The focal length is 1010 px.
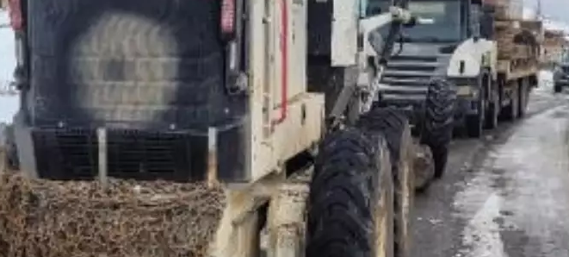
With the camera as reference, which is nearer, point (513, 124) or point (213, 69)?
point (213, 69)

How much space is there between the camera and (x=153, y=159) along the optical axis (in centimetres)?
522

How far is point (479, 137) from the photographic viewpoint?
59.4 feet

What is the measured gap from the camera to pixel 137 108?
5244 mm

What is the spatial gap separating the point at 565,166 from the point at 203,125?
1027 cm

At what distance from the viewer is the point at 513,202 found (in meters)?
11.3

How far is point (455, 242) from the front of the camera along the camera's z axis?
9.05 metres

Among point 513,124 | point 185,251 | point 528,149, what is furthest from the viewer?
point 513,124

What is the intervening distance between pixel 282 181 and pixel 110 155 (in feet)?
3.80

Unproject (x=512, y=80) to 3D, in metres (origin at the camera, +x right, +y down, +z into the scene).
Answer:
(4.84, -1.01, 21.20)

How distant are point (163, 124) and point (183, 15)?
0.56 meters

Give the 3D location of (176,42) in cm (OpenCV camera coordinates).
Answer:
(-55, -44, 520)

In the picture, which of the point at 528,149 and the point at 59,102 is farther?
the point at 528,149

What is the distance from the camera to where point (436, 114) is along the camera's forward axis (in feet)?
41.1

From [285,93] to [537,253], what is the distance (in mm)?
3678

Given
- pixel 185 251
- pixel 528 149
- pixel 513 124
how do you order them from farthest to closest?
pixel 513 124, pixel 528 149, pixel 185 251

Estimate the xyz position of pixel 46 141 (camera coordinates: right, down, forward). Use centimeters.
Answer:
(-121, 7, 530)

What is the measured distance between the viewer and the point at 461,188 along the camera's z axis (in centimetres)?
1225

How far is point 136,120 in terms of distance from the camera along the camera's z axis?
17.2 ft

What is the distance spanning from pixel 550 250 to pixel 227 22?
4.75 m

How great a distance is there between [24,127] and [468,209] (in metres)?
6.36

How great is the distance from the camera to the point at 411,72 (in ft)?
52.2

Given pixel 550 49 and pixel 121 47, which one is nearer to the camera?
pixel 121 47
